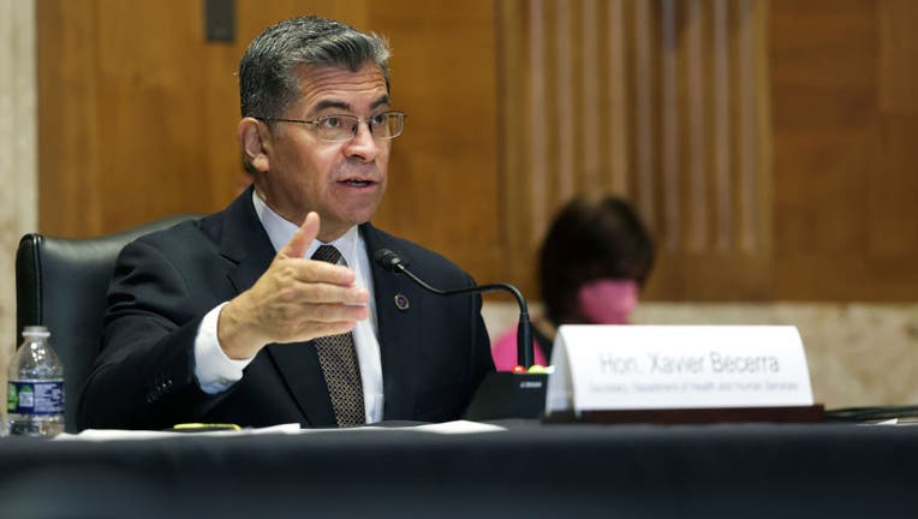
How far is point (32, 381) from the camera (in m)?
4.148
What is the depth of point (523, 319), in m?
4.359
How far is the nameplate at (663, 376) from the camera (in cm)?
345.7
